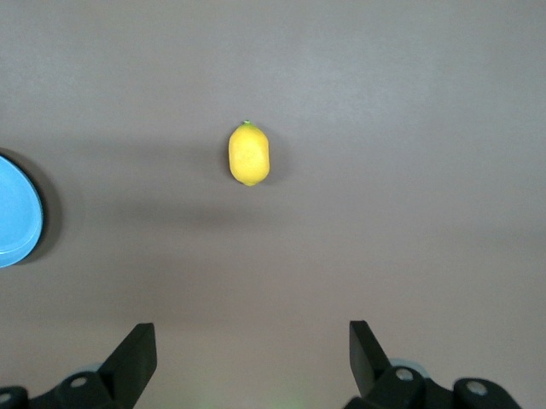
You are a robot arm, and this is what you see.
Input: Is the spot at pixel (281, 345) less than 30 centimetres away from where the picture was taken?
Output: No.
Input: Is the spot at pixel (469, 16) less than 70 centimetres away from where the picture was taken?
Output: Yes.
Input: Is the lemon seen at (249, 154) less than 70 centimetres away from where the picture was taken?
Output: Yes.
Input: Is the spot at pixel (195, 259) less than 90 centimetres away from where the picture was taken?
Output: Yes.
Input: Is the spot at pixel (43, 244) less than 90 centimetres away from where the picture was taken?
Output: Yes.
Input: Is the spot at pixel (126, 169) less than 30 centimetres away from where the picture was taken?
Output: No.
